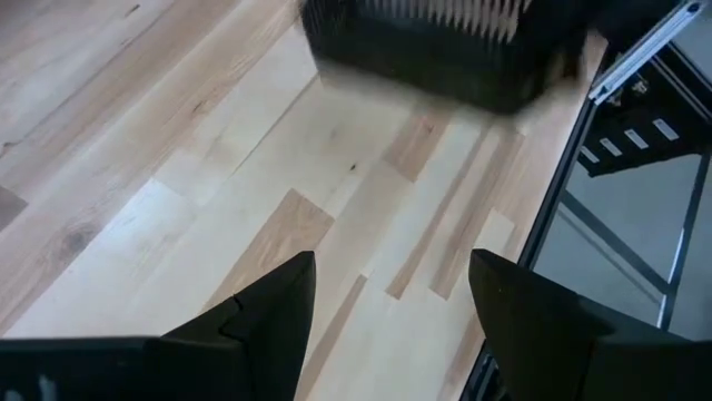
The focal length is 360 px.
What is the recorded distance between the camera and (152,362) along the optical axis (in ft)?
0.118

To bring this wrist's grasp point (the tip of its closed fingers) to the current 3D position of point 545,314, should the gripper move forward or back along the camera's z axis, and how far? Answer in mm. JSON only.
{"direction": "back", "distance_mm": 40}

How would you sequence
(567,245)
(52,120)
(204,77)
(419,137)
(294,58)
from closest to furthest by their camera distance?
(52,120), (204,77), (294,58), (419,137), (567,245)

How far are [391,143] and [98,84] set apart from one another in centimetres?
24.3

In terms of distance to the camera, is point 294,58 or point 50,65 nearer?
point 50,65

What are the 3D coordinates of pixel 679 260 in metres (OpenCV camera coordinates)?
(1.861, 0.324, 2.076)

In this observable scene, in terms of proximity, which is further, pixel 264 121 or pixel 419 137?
pixel 419 137

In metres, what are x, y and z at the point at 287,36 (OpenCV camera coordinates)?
(-0.066, -0.155, 0.332)

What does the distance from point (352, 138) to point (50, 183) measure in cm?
23.0

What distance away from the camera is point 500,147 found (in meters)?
0.402

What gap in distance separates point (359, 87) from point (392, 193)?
0.354 feet

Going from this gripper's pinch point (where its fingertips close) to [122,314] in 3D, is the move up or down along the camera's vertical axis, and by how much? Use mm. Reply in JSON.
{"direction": "down", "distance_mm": 57}

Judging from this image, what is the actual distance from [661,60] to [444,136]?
1.321 ft

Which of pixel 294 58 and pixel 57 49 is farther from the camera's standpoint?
pixel 294 58

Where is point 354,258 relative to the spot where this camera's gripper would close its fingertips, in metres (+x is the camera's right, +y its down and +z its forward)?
(-0.015, 0.029, 0.207)

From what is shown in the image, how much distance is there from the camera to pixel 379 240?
0.329 m

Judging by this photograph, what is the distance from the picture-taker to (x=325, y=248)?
1.014 feet

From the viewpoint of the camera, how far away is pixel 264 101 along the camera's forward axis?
0.312 metres

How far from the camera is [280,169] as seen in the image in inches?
12.09

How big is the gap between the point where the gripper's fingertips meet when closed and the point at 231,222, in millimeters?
208

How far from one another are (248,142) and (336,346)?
0.185 m

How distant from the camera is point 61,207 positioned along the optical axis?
0.246 metres

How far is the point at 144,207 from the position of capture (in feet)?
0.866

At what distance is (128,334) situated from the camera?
0.810 feet

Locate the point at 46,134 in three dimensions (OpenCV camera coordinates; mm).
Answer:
(-219, -49, 250)

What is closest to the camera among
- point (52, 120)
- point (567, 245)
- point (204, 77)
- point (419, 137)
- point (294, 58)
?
point (52, 120)

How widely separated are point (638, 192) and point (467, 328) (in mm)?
2264
